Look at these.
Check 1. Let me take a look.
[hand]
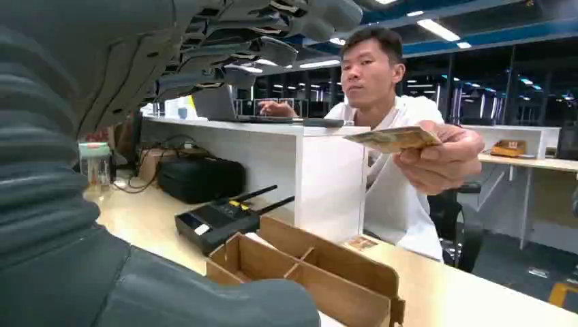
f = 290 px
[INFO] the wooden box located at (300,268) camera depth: 12 inches
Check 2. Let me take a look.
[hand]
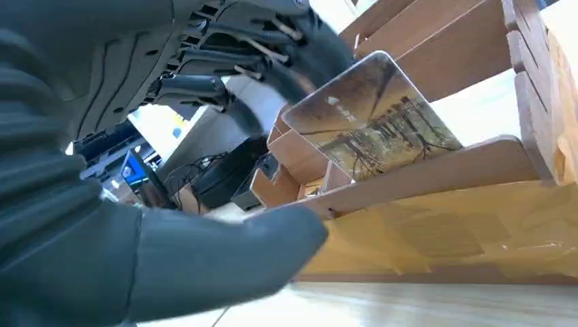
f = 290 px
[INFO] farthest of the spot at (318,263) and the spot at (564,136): The spot at (318,263)
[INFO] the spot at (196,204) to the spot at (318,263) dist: 31 inches
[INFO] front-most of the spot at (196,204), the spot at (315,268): The spot at (315,268)
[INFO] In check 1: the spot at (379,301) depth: 10 inches
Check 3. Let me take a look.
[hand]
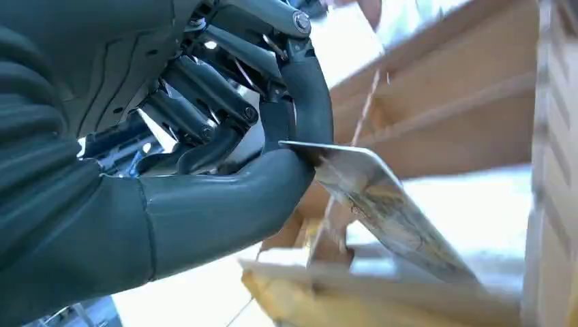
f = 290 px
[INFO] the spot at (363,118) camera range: 9 inches
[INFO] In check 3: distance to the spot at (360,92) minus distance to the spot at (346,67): -10 inches
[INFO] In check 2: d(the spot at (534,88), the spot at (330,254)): 6 inches
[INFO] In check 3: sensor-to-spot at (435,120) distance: 7 inches
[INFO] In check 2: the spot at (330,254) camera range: 8 inches
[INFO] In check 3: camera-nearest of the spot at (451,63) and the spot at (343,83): The spot at (451,63)
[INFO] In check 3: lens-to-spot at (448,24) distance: 8 inches
